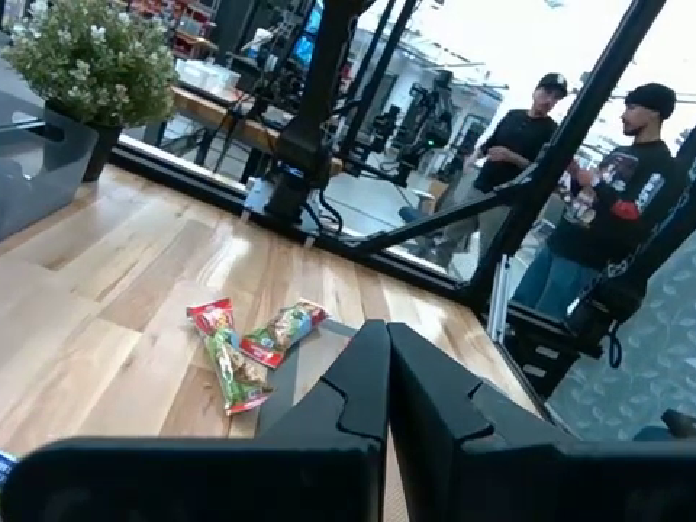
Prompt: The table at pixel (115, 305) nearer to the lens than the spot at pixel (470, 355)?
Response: yes

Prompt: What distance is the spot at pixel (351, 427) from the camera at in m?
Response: 0.060 m

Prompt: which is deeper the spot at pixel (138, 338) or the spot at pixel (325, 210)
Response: the spot at pixel (325, 210)

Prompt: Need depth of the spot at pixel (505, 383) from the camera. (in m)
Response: 0.598 m

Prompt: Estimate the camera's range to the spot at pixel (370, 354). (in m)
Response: 0.085 m

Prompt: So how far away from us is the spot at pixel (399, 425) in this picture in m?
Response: 0.086 m

